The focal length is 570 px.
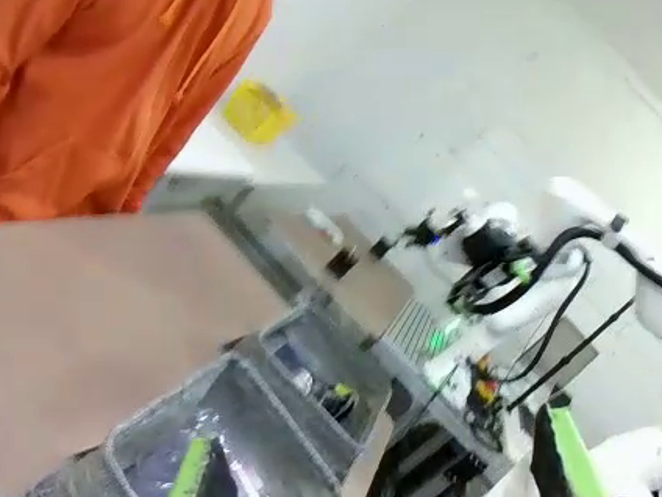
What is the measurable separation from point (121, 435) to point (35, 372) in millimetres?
177

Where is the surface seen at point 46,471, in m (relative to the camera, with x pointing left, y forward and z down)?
(0.256, 0.434, 0.193)

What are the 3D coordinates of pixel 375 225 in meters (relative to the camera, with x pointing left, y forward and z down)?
(-0.269, 3.439, -0.139)

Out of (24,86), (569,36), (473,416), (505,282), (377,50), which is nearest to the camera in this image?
(24,86)

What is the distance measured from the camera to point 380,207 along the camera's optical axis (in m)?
3.41

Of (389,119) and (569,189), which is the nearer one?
(569,189)

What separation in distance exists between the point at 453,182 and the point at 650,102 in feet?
4.18

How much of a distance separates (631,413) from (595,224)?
9.316ft

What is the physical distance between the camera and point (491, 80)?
3097 mm

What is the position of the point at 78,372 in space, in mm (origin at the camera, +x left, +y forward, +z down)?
(274, 563, 130)

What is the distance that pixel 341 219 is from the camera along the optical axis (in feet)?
9.70

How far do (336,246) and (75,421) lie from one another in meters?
1.98

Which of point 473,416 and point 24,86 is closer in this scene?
point 24,86

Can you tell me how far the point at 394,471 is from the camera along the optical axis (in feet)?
7.78

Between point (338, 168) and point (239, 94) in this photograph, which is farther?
point (338, 168)

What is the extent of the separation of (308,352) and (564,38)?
2.73 meters

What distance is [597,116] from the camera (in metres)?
2.94

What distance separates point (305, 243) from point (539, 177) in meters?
1.67

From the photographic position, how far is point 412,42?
3184 millimetres

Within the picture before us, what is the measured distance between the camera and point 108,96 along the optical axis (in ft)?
2.33

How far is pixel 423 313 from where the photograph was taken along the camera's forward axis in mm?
2745

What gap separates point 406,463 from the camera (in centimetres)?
242.6

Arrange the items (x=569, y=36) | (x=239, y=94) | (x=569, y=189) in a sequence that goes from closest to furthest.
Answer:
(x=569, y=189) → (x=239, y=94) → (x=569, y=36)
